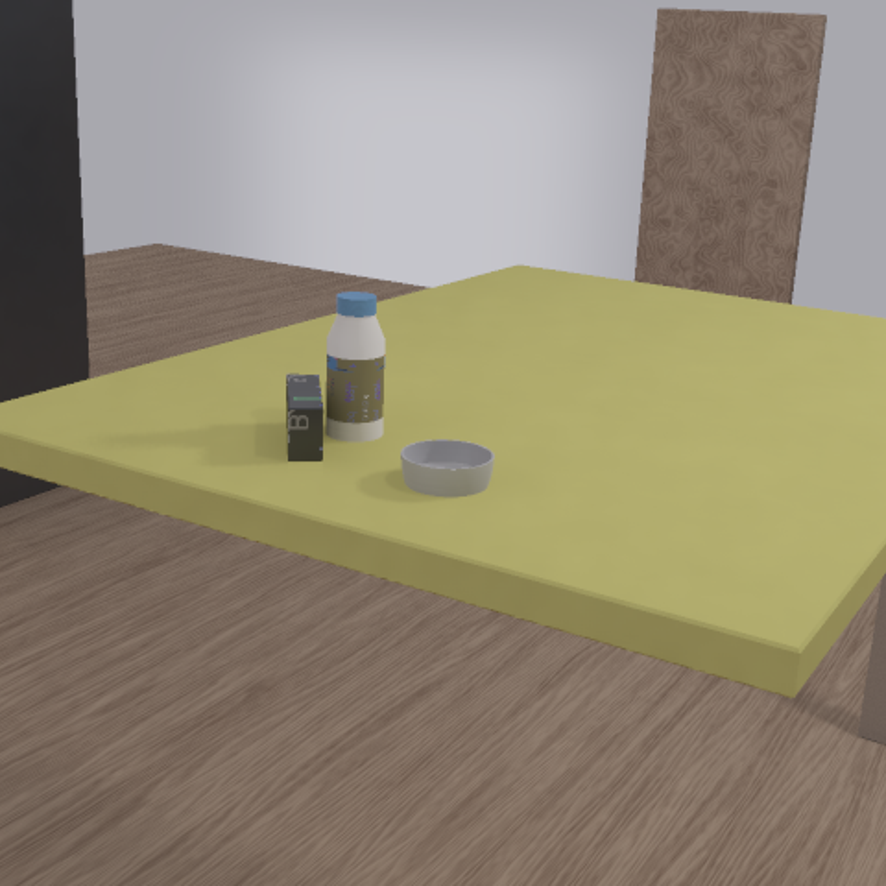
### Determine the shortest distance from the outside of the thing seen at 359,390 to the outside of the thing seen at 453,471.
Roughly 0.074 meters.

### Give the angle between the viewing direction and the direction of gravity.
Roughly 72 degrees.

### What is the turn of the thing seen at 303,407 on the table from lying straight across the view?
Roughly 83 degrees.

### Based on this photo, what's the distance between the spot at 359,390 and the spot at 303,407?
Roughly 0.060 meters.

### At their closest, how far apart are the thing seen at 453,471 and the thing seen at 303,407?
Roughly 0.064 meters.

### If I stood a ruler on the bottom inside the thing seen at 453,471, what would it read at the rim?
Roughly 0.016 meters.

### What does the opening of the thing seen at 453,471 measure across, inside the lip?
Roughly 0.062 meters.

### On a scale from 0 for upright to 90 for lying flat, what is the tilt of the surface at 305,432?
Roughly 0 degrees.

